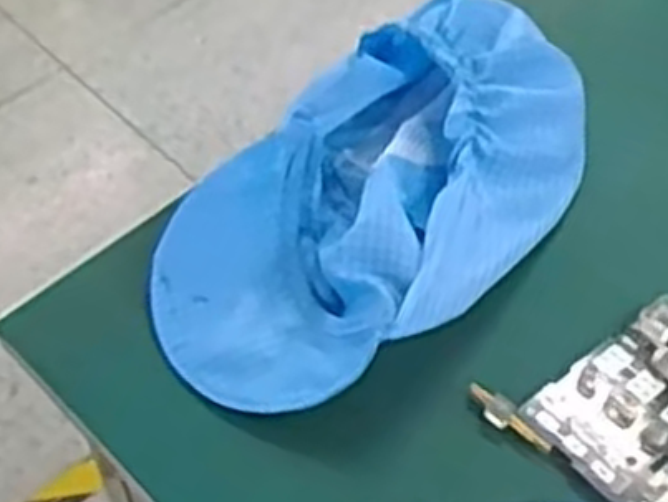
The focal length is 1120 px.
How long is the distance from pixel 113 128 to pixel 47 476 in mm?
545

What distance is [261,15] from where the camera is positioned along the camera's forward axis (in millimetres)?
1786

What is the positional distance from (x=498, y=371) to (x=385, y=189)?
0.321 ft

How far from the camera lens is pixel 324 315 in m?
0.522

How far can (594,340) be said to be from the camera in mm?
522

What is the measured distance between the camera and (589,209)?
1.868ft

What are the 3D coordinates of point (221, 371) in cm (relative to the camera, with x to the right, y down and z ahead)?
(-5.1, 5.5, 51.0)

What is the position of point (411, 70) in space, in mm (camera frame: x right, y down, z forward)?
(43, -100, 618)

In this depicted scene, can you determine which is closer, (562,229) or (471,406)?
(471,406)

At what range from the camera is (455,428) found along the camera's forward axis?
19.81 inches

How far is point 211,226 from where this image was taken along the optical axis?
0.545m

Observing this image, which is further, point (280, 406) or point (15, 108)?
point (15, 108)

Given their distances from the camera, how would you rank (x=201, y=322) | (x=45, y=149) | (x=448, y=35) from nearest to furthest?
(x=201, y=322), (x=448, y=35), (x=45, y=149)

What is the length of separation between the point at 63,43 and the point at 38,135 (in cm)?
22.6

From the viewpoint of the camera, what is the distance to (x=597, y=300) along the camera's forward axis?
1.759ft

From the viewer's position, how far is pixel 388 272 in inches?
19.49

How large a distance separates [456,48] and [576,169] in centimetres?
8.8

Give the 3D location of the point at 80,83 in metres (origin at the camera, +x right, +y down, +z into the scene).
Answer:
(-0.384, -0.254, 1.684)

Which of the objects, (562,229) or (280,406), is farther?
(562,229)

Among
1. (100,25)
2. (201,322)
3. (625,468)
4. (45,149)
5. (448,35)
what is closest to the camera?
(625,468)

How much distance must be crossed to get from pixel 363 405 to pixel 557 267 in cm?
11.8

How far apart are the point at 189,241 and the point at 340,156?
9.9cm

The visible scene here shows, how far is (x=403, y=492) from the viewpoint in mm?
495
